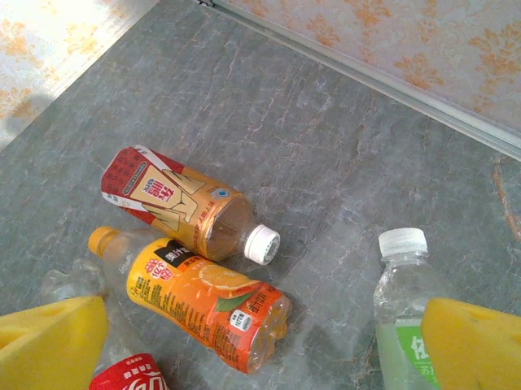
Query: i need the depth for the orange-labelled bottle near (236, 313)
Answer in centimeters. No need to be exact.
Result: 22 cm
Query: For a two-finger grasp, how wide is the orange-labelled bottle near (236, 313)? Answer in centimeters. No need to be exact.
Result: 5 cm
